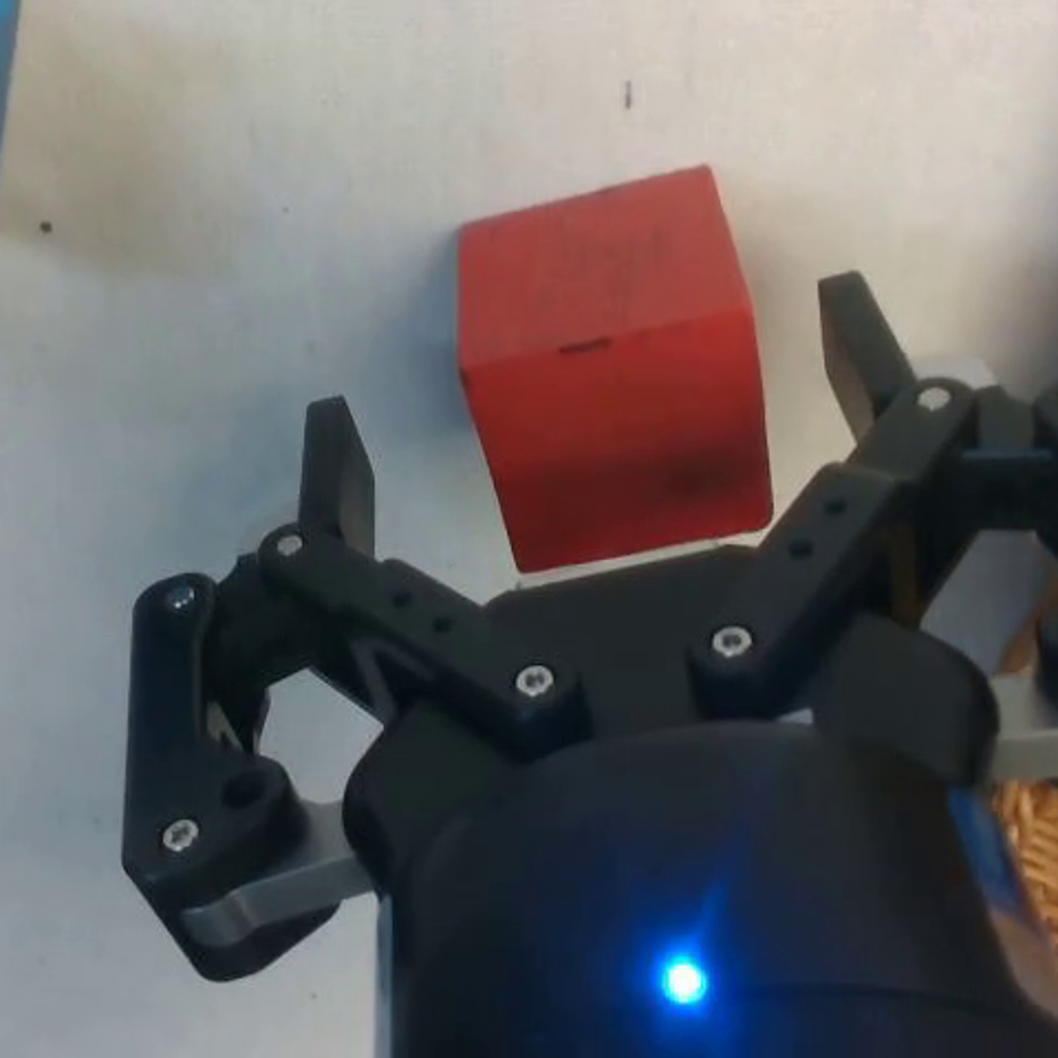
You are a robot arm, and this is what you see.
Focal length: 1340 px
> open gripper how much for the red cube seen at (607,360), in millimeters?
48 millimeters, roughly.
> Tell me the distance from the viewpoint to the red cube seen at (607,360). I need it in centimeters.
22.1 centimeters or so.
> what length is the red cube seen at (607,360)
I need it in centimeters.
I'd say 6.8 centimeters.
